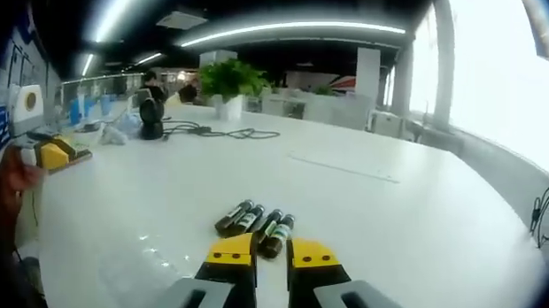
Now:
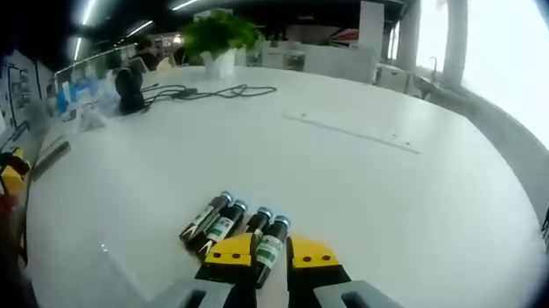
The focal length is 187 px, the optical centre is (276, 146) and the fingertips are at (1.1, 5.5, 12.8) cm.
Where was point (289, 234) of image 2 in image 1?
[289, 236]
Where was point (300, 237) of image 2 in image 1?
[300, 238]
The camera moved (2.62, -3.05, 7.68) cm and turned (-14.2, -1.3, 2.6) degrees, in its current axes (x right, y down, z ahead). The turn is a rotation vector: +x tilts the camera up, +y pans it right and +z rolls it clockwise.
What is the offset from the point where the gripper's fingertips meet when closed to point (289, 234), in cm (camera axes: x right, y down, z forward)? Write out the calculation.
In image 1: (289, 236)
Lens distortion: small
Without the rotation = (289, 236) rotated by (14.2, 1.3, -2.6) degrees = (295, 183)
Disparity in y = 183 − 234 = -51 px
Pixels from centre = 183 − 146 = 37 px
Depth = (focal length × move down − pixels from centre × move ahead) ÷ disparity = (187 × (-3.05) − 37 × 7.68) ÷ (-51) = (-570.35 − 284.16) ÷ (-51) = -854.51 ÷ (-51) = 16.8 cm
Right of the camera ≈ 1.2 cm
Down from the camera ≈ 8.7 cm
From the fingertips = (right, down, depth) − fingertips = (1.2, 8.7, 16.8) − (1.1, 5.5, 12.8) = (0.1, 3.2, 4.0) cm
Between the fingers? no
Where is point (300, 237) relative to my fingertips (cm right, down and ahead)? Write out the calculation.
In image 1: (300, 238)
Lens distortion: small
Without the rotation = (300, 238) rotated by (14.2, 1.3, -2.6) degrees = (305, 185)
Disparity in y = 185 − 237 = -52 px
Pixels from centre = 185 − 146 = 39 px
Depth = (focal length × move down − pixels from centre × move ahead) ÷ disparity = (187 × (-3.05) − 39 × 7.68) ÷ (-52) = (-570.35 − 299.52) ÷ (-52) = -869.87 ÷ (-52) = 16.7 cm
Right of the camera ≈ 2.3 cm
Down from the camera ≈ 8.9 cm
From the fingertips = (right, down, depth) − fingertips = (2.3, 8.9, 16.7) − (1.1, 5.5, 12.8) = (1.2, 3.4, 3.9) cm
Between the fingers? no
